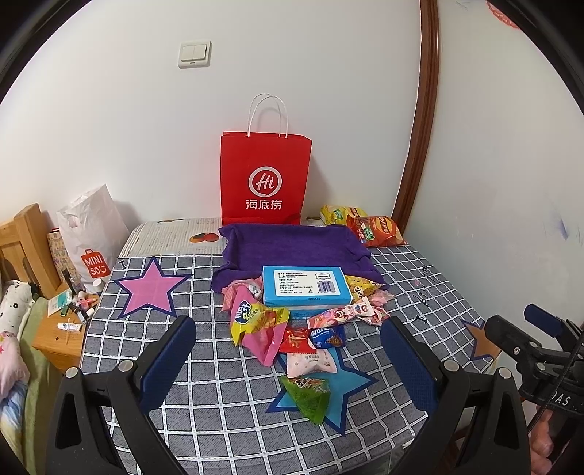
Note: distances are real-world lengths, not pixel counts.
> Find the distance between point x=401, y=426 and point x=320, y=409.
Estimated: 14.6 cm.
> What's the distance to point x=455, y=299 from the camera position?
The depth is 47.8 cm.
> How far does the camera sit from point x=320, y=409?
About 22.9 cm from the camera.
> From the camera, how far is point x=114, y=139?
Point x=114, y=139 sits about 45.1 cm away.
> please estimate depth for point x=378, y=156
Around 72.4 cm.
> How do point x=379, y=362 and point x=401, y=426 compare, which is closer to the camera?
That would be point x=401, y=426.
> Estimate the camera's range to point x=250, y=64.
Point x=250, y=64 sits about 45.3 cm away.
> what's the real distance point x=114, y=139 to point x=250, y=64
About 45.1 cm, straight-line.
